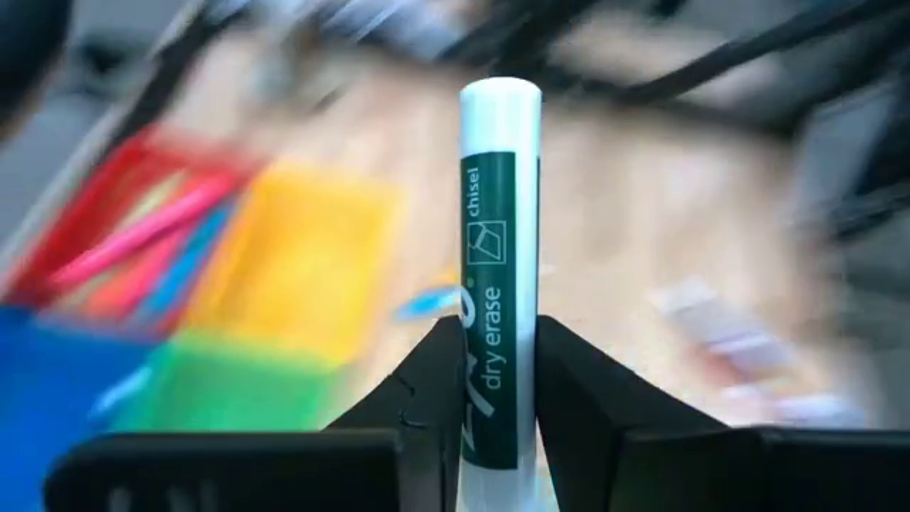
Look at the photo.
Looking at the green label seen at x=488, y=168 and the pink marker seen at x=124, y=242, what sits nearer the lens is the green label.
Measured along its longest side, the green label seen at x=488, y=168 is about 0.060 m.
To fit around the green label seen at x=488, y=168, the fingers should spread 0.010 m.
